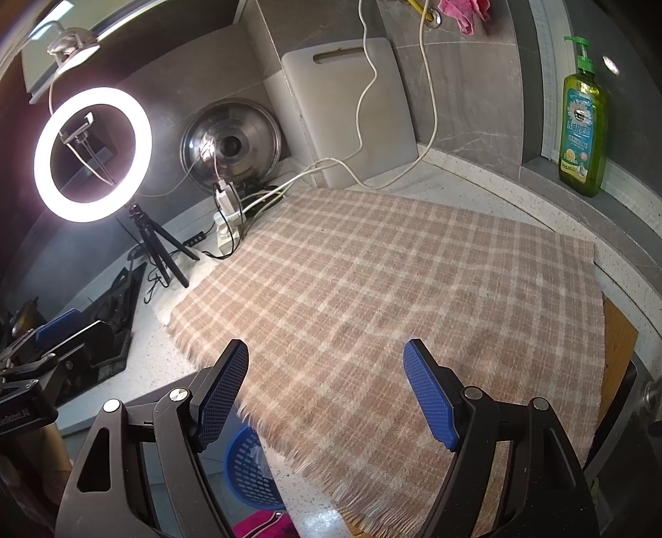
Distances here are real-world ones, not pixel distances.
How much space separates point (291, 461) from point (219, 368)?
185 mm

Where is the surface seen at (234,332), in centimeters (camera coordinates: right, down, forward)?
(-14.0, 8.8, 36.3)

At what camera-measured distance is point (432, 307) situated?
0.295 m

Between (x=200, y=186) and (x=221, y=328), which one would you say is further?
(x=200, y=186)

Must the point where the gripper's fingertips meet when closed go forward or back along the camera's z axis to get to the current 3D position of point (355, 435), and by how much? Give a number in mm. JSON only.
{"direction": "forward", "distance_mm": 80}

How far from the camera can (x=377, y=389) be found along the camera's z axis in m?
0.241

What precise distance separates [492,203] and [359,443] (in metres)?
0.486

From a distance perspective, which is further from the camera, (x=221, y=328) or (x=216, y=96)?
(x=216, y=96)

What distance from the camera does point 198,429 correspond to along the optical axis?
0.199 feet

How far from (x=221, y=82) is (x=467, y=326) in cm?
82.0

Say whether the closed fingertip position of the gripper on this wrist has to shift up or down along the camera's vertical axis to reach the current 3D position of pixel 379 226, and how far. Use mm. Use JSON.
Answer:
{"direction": "up", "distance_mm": 123}

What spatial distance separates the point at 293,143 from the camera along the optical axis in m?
0.650

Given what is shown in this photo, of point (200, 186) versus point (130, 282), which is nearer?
point (130, 282)

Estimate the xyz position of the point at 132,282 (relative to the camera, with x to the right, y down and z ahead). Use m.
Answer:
(-0.562, 0.023, 0.577)

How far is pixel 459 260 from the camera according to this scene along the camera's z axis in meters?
0.340

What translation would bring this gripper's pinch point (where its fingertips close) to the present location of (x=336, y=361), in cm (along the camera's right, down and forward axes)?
(1.0, 6.4, 15.3)

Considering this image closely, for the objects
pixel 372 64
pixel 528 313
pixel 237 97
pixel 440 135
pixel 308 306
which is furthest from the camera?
pixel 237 97

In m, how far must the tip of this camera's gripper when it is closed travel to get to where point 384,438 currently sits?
0.148

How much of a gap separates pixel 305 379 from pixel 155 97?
81.0cm

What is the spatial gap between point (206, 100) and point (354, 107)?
43.3 centimetres

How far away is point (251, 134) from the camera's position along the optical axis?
638mm

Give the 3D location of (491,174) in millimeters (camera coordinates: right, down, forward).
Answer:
(346, -210, 423)

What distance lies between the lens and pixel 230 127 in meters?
0.604

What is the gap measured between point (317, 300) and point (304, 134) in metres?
0.403

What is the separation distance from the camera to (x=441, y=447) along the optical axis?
0.177 metres

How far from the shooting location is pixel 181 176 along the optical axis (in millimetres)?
649

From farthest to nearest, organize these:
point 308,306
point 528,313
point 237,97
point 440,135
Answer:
point 237,97, point 440,135, point 308,306, point 528,313
